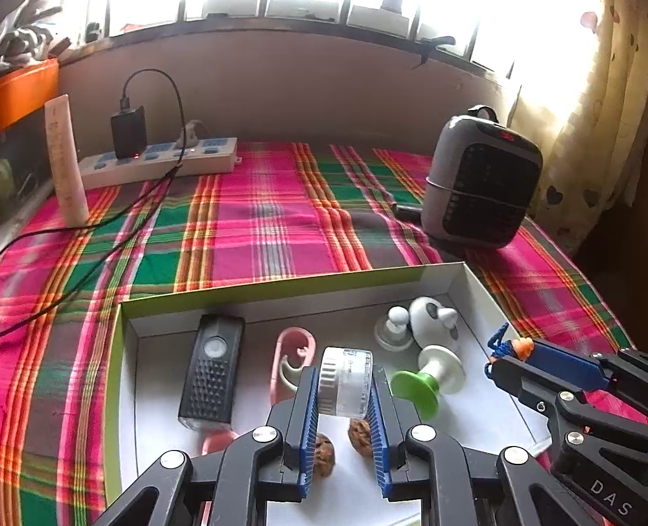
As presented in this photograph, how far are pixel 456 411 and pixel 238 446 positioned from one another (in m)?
0.143

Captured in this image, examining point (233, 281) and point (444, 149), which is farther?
point (444, 149)

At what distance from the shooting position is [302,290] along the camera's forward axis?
184mm

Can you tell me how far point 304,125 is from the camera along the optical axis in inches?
19.71

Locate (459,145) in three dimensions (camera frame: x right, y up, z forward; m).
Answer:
(0.116, 0.106, 0.234)

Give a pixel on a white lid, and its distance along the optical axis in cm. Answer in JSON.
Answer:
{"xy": [345, 382], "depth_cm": 9.8}

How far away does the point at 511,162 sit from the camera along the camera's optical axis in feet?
0.769

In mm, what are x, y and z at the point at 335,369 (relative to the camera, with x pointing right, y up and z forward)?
(4, -37, 101)

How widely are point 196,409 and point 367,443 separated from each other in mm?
82

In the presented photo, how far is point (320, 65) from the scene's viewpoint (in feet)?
1.449

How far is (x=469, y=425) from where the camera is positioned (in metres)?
0.150

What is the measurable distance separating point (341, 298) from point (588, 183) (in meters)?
0.787

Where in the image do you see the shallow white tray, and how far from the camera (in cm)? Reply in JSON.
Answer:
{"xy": [293, 288], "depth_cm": 18.1}

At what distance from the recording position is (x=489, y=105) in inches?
21.40

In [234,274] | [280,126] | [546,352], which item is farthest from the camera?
[280,126]

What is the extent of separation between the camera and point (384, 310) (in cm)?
21.2

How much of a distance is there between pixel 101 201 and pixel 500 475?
0.423 meters

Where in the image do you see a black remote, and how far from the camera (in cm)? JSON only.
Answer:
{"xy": [211, 374], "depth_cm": 13.6}

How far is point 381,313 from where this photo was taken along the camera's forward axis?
0.686 feet

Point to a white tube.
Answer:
(63,160)

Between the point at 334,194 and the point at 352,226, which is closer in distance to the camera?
the point at 352,226
